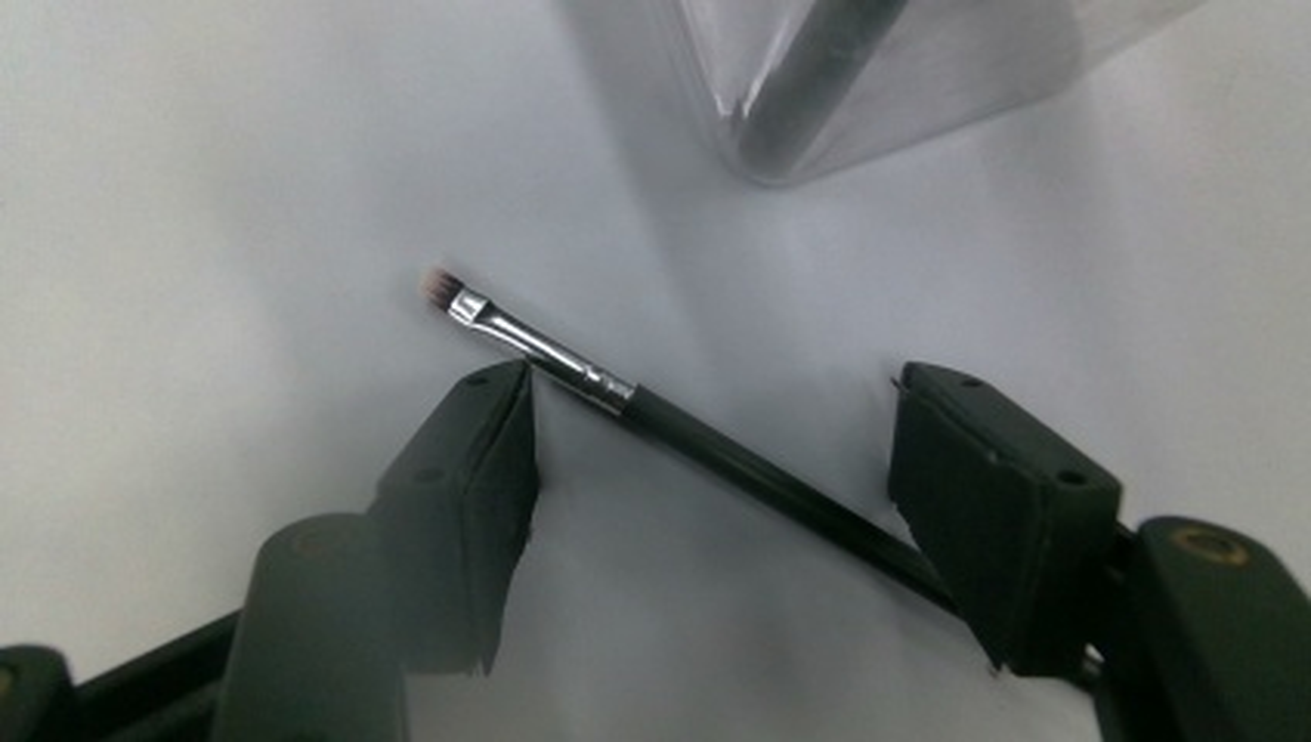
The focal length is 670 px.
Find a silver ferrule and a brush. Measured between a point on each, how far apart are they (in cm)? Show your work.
Silver ferrule: pixel (474, 313), depth ≈ 10.6 cm
Brush: pixel (629, 403), depth ≈ 10.4 cm
Gap in the image plane ≈ 2.8 cm
Depth gap = 10.6 - 10.4 = 0.2 cm
Distance = √(gap in the image plane² + depth gap²) = √(2.8² + 0.2²) = 2.8 cm
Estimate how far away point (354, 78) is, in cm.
10.4
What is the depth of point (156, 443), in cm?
10.6
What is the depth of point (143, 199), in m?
0.105
